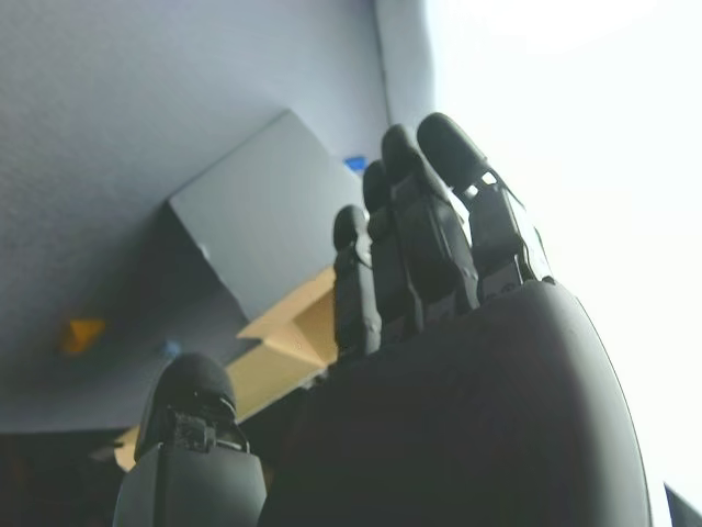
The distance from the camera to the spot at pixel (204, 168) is 0.33 m.
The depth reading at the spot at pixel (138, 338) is 0.44 m.
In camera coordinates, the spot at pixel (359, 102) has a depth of 0.39 m.
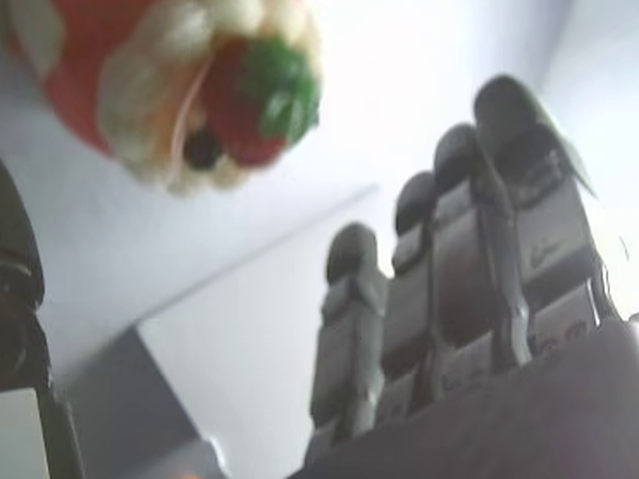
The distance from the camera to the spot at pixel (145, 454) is 0.36 m.
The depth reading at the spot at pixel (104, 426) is 0.31 m.
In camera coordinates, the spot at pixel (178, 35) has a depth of 0.12 m.
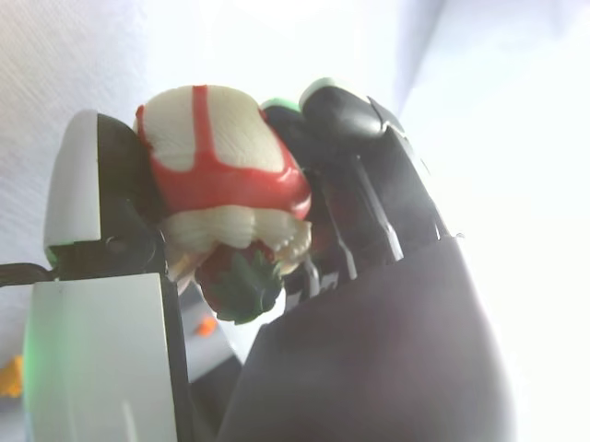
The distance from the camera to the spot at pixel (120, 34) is 0.12 m.
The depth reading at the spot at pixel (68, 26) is 0.11 m.
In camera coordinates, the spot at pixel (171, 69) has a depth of 0.14 m.
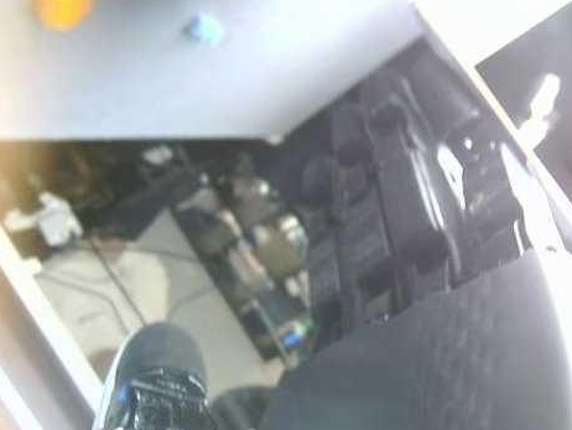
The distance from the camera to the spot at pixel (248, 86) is 0.56 m.
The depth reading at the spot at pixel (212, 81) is 0.50 m.
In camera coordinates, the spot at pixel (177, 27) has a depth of 0.38 m.
